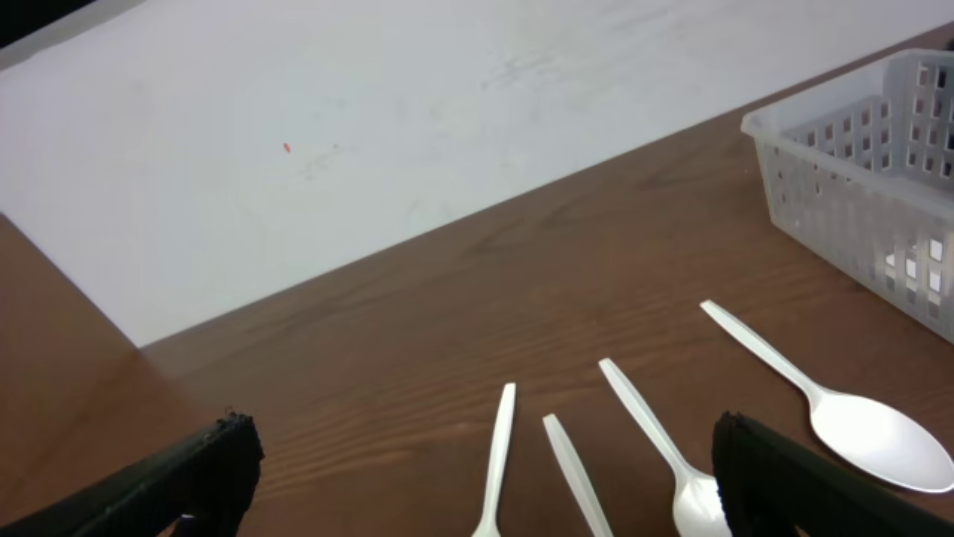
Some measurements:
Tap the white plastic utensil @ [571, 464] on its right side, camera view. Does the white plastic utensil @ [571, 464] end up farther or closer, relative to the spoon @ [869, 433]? farther
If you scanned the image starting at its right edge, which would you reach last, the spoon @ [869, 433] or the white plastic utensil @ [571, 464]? the white plastic utensil
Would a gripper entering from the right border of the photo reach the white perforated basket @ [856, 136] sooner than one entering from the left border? yes
